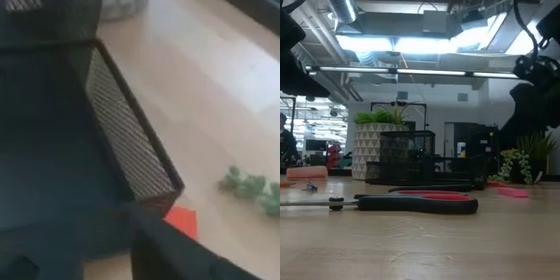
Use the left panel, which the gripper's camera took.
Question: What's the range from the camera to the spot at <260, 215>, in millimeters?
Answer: About 233 mm

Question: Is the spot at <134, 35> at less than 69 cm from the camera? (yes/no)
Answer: Yes

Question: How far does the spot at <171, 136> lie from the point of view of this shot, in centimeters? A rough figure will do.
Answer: About 26 cm

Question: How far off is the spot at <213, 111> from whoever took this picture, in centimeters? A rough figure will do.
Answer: About 29 cm

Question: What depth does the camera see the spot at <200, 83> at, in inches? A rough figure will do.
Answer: About 12 in

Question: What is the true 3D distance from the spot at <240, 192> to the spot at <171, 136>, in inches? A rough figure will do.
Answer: About 2 in

